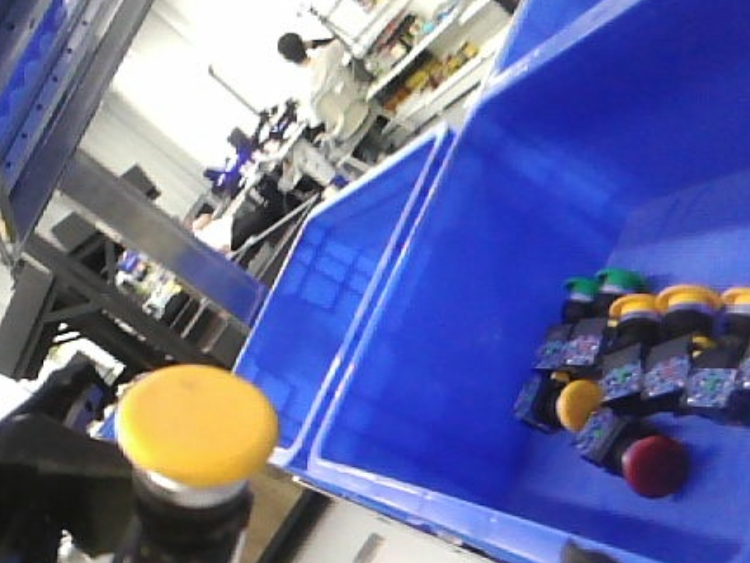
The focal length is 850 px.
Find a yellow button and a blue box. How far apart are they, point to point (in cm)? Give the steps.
Yellow button: pixel (197, 426), depth ≈ 19.6 cm
Blue box: pixel (676, 141), depth ≈ 58.8 cm
Gap across the image ≈ 33.1 cm
Depth gap = 58.8 - 19.6 = 39.2 cm
Distance = √(gap across the image² + depth gap²) = √(33.1² + 39.2²) = 51.3 cm
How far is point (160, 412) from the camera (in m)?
0.198
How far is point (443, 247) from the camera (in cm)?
65.3
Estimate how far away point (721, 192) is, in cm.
60.3
